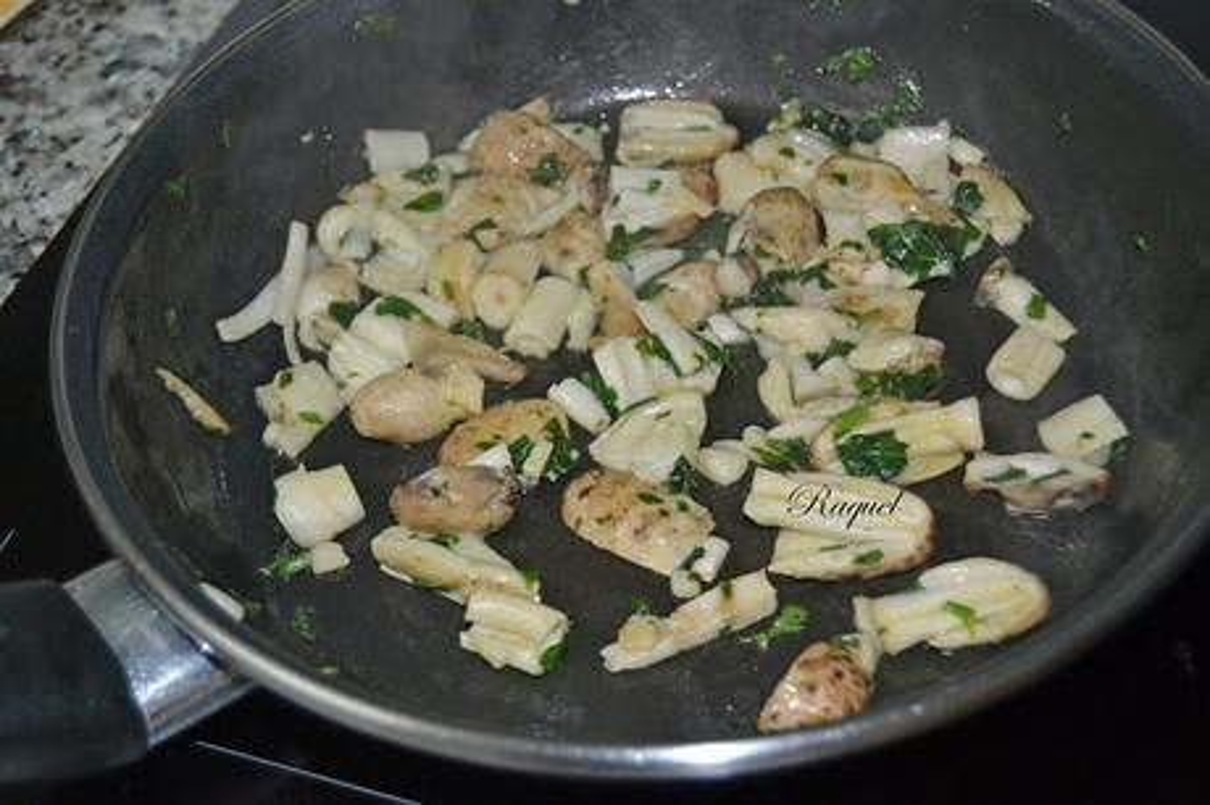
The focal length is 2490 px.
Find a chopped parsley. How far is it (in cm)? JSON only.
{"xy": [921, 245], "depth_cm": 62.9}
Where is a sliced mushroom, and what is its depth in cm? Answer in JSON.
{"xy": [1037, 482], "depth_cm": 57.2}
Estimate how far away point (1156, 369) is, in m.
0.60
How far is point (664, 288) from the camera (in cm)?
62.2
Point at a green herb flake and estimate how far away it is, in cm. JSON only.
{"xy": [900, 382], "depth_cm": 60.2}
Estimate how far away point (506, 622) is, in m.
0.56
